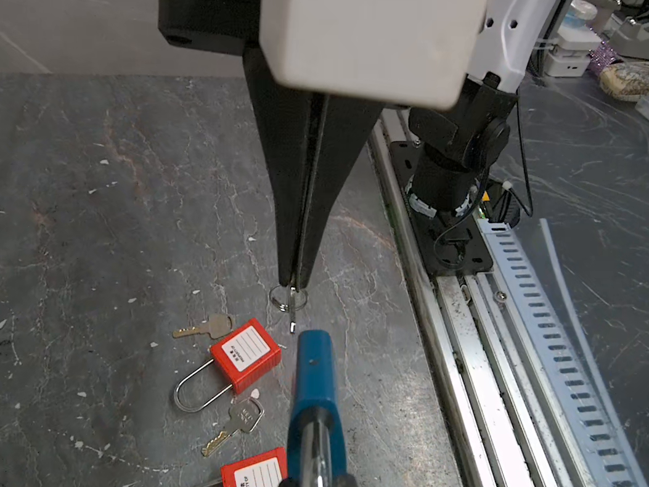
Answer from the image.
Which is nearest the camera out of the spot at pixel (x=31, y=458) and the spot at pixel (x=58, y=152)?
The spot at pixel (x=31, y=458)
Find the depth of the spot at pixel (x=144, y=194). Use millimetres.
460 millimetres
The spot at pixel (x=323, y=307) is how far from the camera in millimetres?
386 millimetres
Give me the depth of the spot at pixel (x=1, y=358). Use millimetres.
326 millimetres
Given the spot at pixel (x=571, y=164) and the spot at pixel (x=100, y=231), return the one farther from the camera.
The spot at pixel (x=571, y=164)
